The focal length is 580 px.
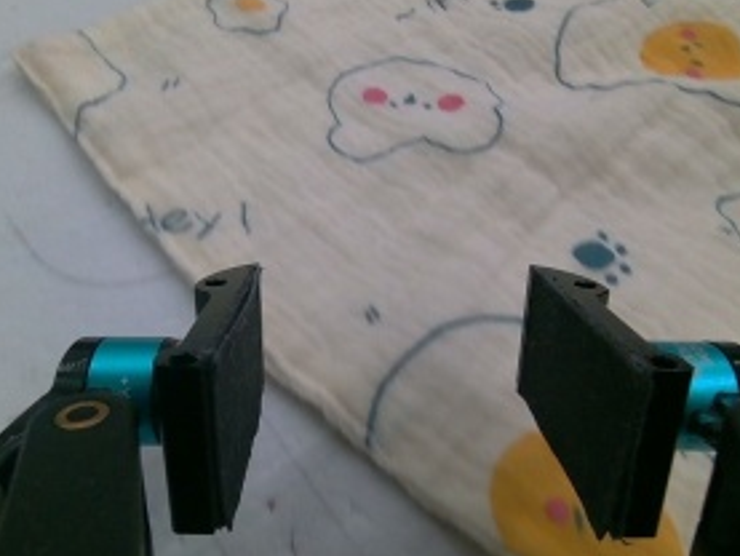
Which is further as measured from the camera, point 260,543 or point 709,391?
point 260,543

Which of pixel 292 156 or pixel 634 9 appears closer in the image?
pixel 292 156

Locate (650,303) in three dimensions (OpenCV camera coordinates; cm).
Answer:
(6.9, 0.6, 14.6)

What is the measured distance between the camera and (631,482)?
0.071 metres

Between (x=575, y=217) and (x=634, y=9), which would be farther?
(x=634, y=9)

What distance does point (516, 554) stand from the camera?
0.110 metres

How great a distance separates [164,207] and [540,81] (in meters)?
0.125

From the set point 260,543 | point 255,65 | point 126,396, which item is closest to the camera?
point 126,396

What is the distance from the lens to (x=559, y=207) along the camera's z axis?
16.1 cm

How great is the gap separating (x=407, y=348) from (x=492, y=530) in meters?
0.041

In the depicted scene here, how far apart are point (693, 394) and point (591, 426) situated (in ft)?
0.042

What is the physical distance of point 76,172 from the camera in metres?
0.149

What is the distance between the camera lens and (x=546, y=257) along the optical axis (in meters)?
0.150

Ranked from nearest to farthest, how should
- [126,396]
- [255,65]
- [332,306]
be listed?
[126,396], [332,306], [255,65]

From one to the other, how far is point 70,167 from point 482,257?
0.110m

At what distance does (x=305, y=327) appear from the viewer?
13.1cm

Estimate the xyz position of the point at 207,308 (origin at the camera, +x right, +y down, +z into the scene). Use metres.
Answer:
(-0.024, 0.004, 0.083)

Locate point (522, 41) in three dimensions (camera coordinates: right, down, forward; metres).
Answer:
(0.052, -0.081, 0.203)

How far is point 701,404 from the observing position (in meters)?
0.075

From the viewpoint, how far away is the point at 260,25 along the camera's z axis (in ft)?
0.632

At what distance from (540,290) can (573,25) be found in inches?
6.11

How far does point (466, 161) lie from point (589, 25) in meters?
0.090

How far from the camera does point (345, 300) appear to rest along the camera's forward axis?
13.7 centimetres
